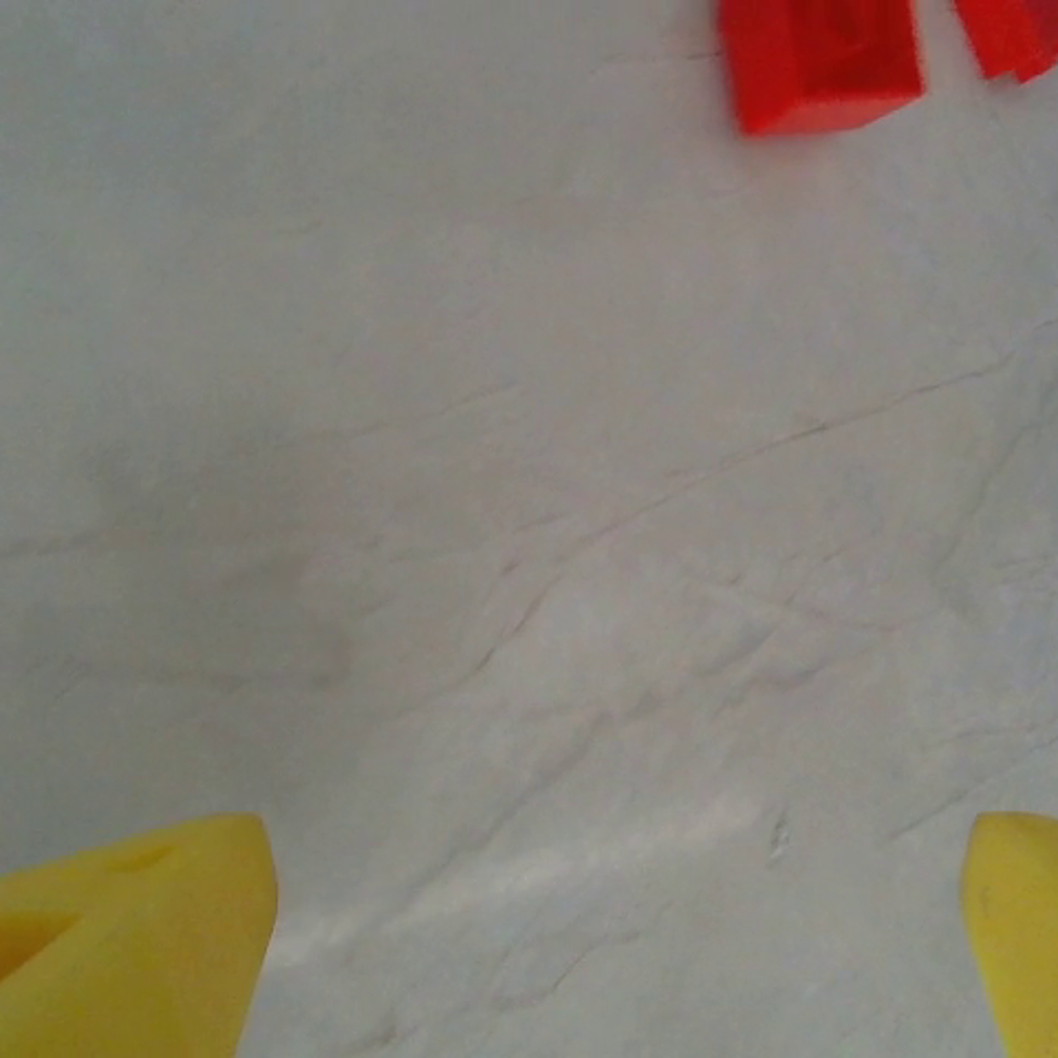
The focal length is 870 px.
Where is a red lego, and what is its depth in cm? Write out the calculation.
Location: (816, 65)
Endpoints: (730, 67), (920, 67)
Size in the image = 920 − 730 = 190 px
Actual size ≈ 3.7 cm
Distance from the camera = focal length × actual size ÷ size in the image = 870 × 3.7 ÷ 190 = 16.9 cm
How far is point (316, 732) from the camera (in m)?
0.150
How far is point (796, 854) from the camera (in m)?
0.195
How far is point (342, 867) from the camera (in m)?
0.153
